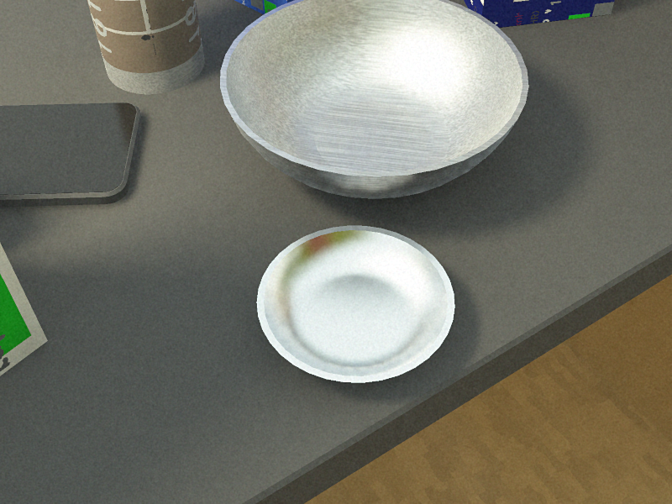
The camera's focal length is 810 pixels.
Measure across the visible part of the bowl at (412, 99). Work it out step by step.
True size ≈ 14.5 cm
Endpoints: (223, 99), (526, 99)
Size in the image = 526 - 223 = 303 px
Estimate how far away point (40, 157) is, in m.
0.422
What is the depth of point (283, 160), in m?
0.366
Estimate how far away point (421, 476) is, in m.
1.012
